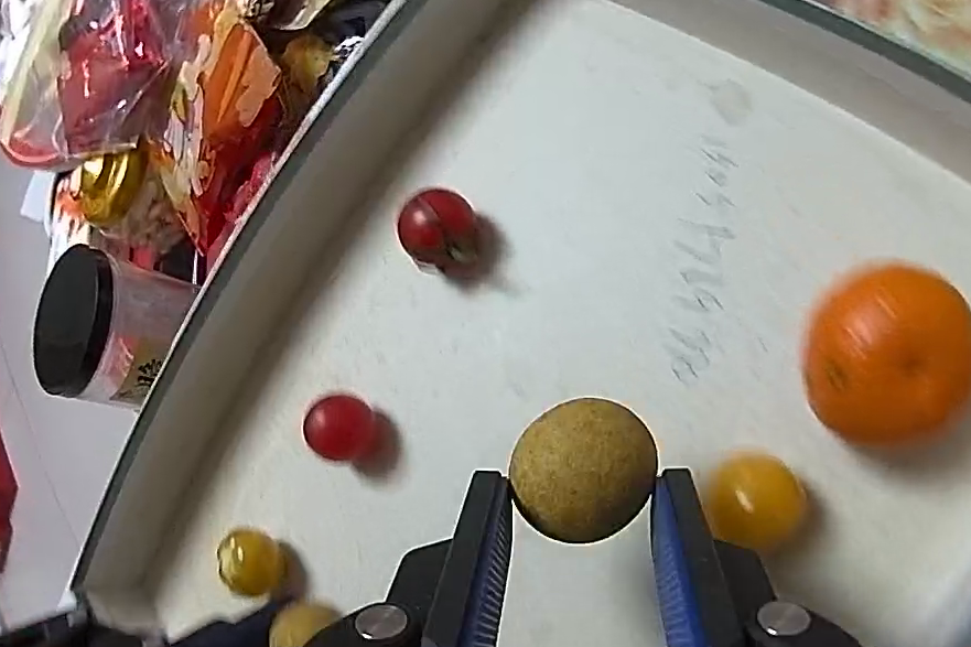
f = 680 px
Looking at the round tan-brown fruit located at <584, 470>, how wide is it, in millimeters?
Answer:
27
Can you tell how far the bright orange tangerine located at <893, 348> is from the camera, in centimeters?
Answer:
11.7
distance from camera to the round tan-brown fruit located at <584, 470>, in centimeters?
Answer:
11.3
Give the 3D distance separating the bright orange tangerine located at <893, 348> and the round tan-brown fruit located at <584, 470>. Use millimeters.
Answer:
61
